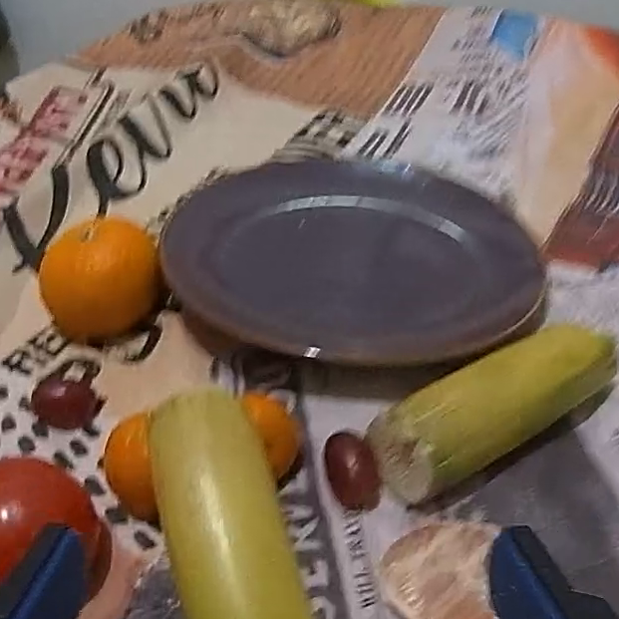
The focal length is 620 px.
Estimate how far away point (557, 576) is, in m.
0.09
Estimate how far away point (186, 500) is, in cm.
16.7
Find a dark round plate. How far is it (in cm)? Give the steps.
Pixel: (332, 260)
Opposite edges: (160, 242), (544, 282)
Apparent size = sqrt((544 - 160)^2 + (282 - 242)^2) = 386 px
Actual size: about 19.0 cm
Depth = focal length * actual size / apparent size = 620 * 19.0 / 386 = 30.5 cm
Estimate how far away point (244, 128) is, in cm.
44.6
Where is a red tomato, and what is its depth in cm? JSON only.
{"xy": [22, 494], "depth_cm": 17.6}
